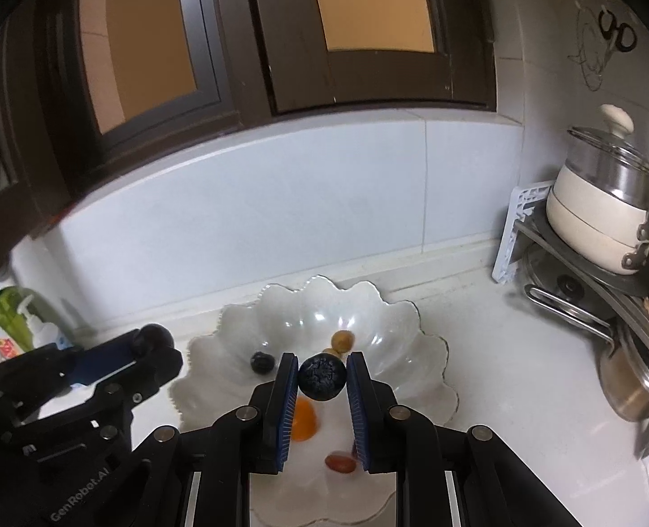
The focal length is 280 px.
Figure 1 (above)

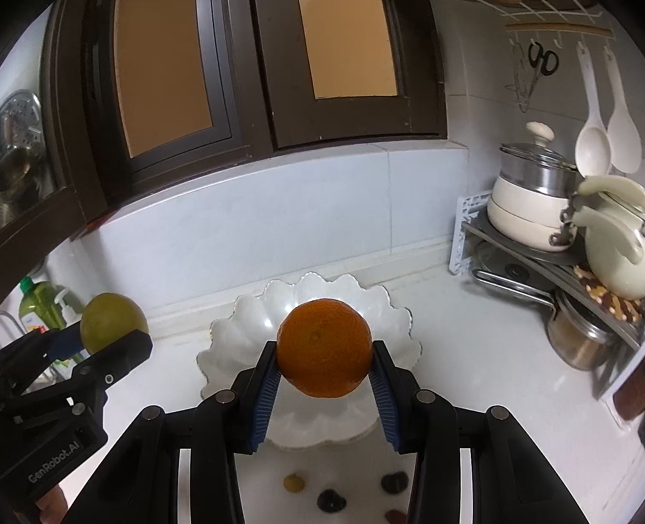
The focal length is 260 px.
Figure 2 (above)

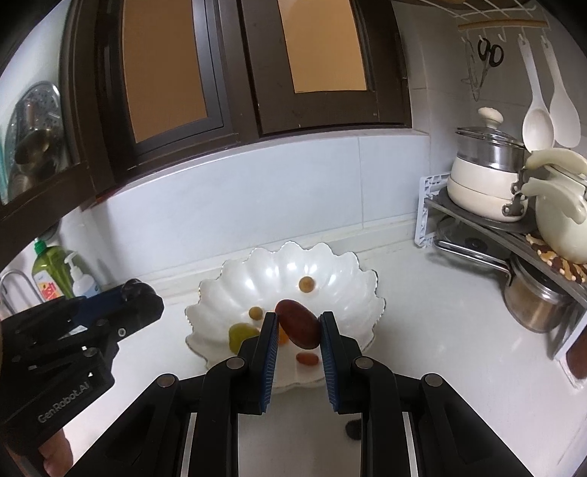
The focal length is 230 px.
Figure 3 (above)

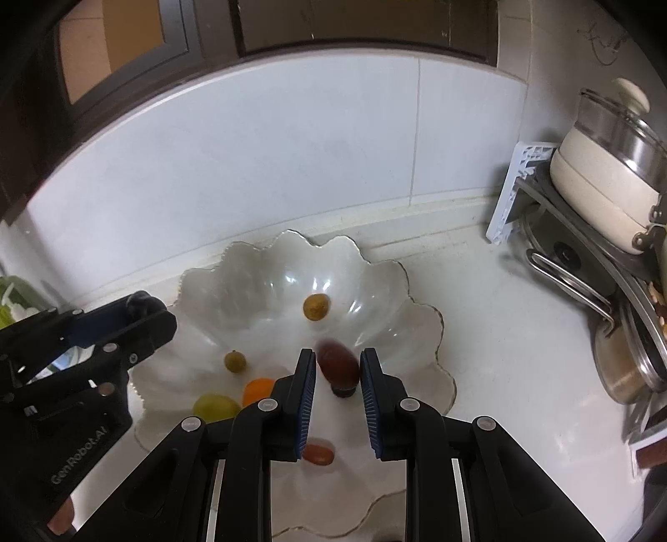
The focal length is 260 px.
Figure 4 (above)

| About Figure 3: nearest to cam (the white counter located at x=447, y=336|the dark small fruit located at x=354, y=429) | The dark small fruit. |
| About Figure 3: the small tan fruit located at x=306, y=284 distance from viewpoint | 392 mm. |
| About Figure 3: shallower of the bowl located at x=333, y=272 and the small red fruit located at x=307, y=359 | The small red fruit. |
